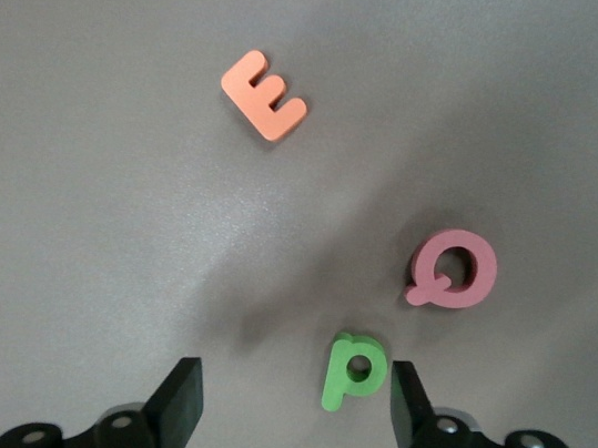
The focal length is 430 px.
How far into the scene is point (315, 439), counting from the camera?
189 millimeters.
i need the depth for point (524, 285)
174 millimeters.
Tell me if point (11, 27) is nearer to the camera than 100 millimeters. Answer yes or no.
No.
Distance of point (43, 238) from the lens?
185 millimeters.
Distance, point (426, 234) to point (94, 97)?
145 millimeters.
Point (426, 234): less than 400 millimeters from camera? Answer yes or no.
Yes.
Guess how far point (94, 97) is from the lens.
176 millimeters.
